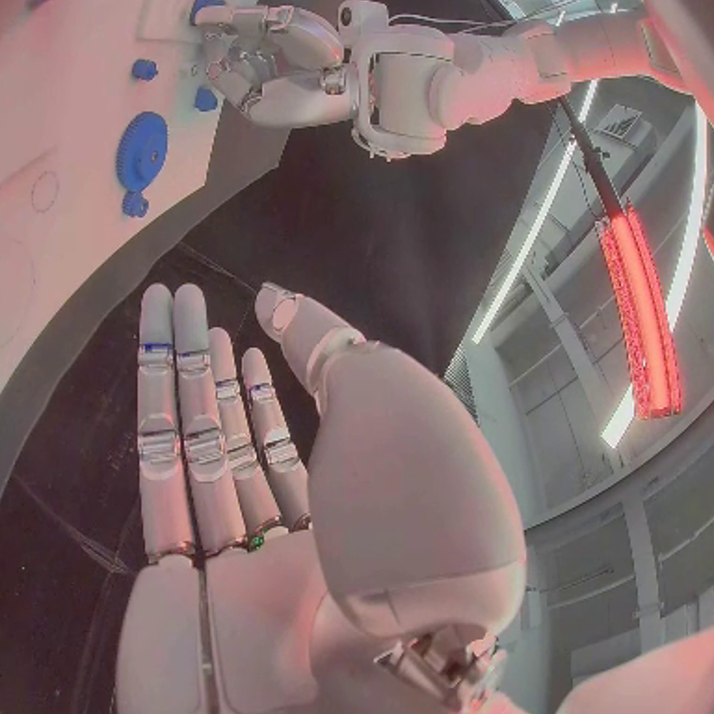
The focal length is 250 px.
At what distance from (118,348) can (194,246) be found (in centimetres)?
41.8

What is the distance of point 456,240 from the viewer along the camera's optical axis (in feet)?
3.645

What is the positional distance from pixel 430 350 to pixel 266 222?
948 millimetres

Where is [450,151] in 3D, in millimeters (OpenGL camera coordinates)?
(419, 720, -933)

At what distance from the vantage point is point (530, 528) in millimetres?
1489

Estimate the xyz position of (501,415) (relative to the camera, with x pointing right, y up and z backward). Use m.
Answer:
(1.270, -0.391, -1.984)

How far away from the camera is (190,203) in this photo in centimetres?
29.1

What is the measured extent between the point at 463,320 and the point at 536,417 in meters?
1.729

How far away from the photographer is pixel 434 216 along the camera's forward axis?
3.408 feet

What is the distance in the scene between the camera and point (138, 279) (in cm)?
23.4

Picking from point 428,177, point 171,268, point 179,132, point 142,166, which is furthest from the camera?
point 428,177

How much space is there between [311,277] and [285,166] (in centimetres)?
37.2

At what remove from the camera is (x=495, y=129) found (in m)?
0.921

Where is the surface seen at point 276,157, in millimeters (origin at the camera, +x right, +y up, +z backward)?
(-213, 447, -592)

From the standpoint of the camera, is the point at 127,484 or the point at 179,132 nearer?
the point at 179,132

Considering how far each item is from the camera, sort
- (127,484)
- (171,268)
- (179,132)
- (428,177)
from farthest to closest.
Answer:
(428,177) > (171,268) > (127,484) > (179,132)

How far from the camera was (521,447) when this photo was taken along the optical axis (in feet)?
6.672

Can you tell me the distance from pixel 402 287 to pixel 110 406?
1.166 metres

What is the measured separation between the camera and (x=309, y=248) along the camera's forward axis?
0.962m

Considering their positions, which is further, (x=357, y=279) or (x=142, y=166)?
(x=357, y=279)

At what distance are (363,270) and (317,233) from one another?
0.237 meters

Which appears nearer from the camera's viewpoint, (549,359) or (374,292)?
(374,292)

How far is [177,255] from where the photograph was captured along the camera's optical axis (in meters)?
0.725
